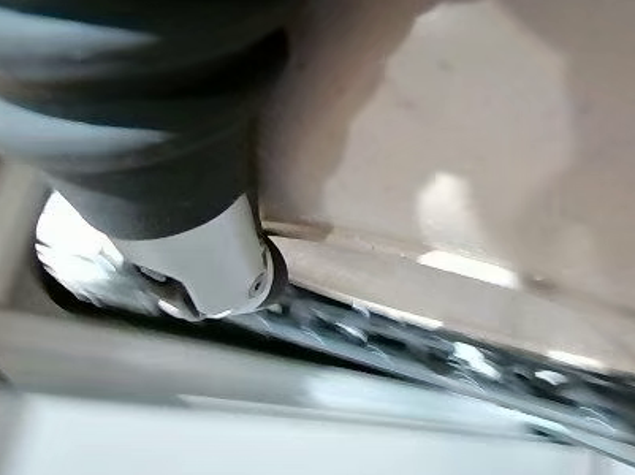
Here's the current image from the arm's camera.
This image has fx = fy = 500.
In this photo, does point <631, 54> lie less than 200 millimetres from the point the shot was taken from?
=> Yes
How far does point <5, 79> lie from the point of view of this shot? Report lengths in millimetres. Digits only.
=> 66
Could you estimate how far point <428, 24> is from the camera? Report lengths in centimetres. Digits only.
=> 6.9
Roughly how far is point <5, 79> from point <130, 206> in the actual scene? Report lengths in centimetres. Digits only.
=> 2.6
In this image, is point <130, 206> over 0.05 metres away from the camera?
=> Yes
